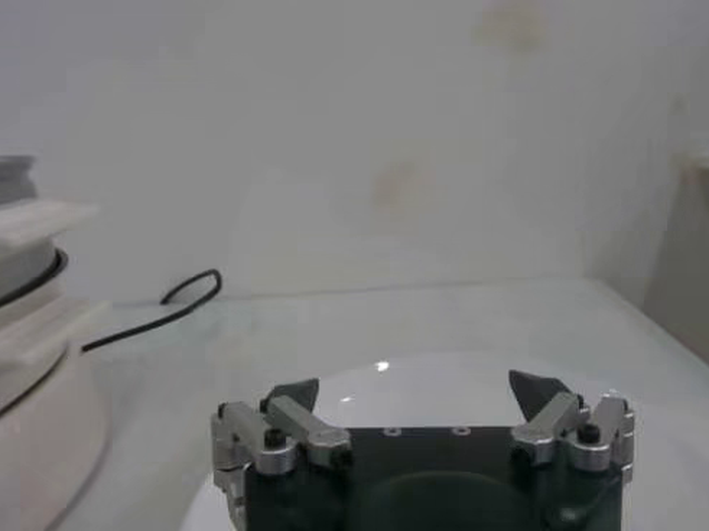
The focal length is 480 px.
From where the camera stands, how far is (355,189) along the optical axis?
23.43 inches

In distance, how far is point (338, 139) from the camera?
1.889 feet

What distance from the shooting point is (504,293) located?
587mm

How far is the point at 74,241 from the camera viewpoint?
64.0 centimetres

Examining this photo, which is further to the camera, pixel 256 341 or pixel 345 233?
pixel 345 233

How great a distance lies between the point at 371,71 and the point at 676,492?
0.488 meters

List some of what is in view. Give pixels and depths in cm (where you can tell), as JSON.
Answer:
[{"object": "black cable", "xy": [175, 316]}, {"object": "white plate", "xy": [405, 368], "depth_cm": 39.6}]

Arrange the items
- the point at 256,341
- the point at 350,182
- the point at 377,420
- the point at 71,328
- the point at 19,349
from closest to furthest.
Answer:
the point at 19,349
the point at 71,328
the point at 377,420
the point at 256,341
the point at 350,182

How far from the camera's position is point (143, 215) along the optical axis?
62.0 cm

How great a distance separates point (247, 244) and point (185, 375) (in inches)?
7.90

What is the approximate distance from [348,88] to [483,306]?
300 millimetres

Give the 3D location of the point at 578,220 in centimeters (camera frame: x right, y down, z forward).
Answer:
(29.1, -5.9, 59.6)

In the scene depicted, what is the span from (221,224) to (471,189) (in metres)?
0.318

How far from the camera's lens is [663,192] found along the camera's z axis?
579 mm

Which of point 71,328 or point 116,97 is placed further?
point 116,97

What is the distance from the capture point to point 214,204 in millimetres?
611

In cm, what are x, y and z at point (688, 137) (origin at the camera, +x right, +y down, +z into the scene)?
(41.3, -15.9, 55.5)

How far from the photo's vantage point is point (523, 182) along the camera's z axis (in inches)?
22.95
